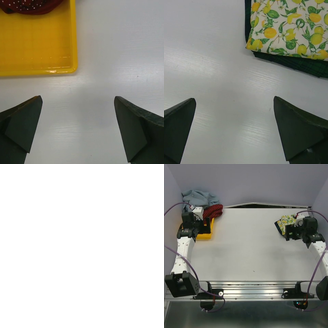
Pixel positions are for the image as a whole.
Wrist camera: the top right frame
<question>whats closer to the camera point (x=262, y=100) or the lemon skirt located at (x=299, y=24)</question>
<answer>The lemon skirt located at (x=299, y=24)</answer>
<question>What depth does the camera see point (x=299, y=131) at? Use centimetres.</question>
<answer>9 cm</answer>
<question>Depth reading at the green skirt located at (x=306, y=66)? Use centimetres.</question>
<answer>31 cm</answer>
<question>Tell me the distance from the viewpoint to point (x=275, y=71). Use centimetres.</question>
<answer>33 cm</answer>
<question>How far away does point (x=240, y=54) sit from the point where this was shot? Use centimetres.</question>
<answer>33 cm</answer>
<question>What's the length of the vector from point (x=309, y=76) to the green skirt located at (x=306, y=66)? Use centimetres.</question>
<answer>4 cm</answer>
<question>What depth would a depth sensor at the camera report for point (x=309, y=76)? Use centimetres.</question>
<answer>33 cm</answer>
